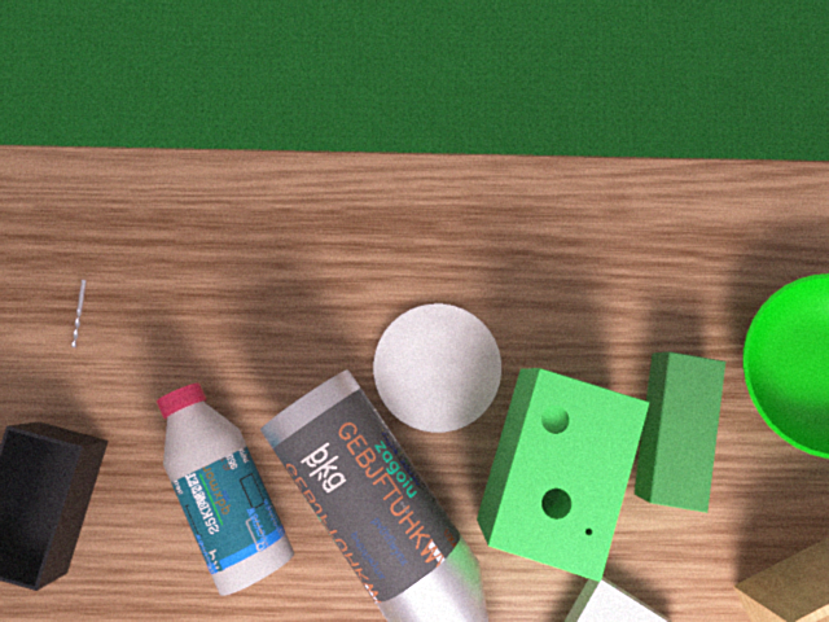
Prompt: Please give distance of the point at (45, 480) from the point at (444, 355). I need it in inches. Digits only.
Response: 11.7

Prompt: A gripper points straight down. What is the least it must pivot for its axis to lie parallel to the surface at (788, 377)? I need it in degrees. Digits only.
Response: 90

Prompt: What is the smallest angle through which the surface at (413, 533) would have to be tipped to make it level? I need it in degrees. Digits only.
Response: 24

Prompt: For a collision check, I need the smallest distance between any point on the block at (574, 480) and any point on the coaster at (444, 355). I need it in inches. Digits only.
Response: 0.5

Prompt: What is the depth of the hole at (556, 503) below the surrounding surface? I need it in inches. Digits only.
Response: 1.3

